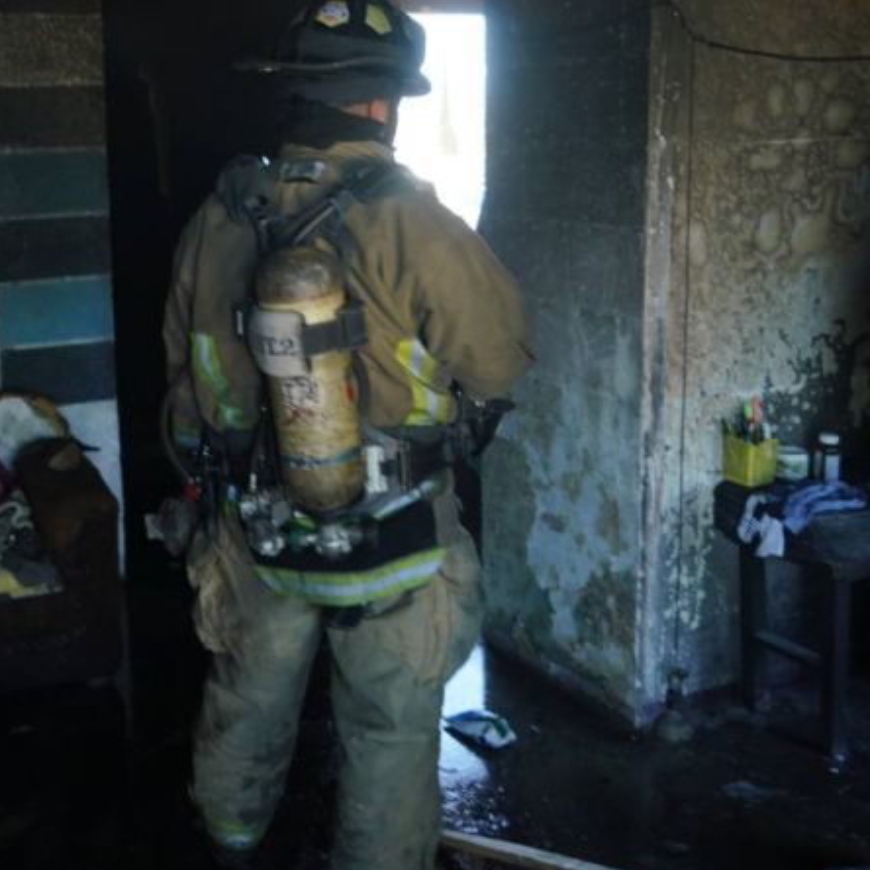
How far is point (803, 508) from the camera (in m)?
3.510
